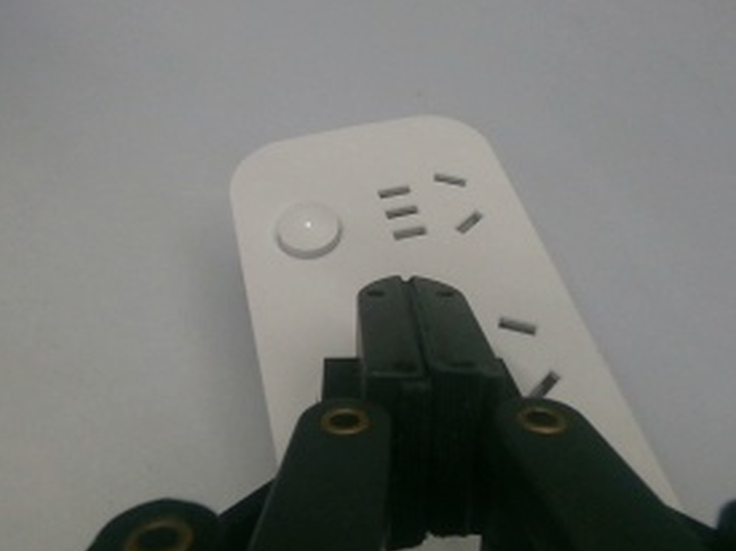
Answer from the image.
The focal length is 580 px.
Prompt: Is the surface at (359, 9) or the surface at (691, 303) the nearer one?
Response: surface at (691, 303)

Prompt: Tell me if the surface at (309, 394) is farther away than the surface at (667, 370).
Response: nope

Prompt: Estimate depth: the surface at (622, 44). (in cm)
Response: 23.2

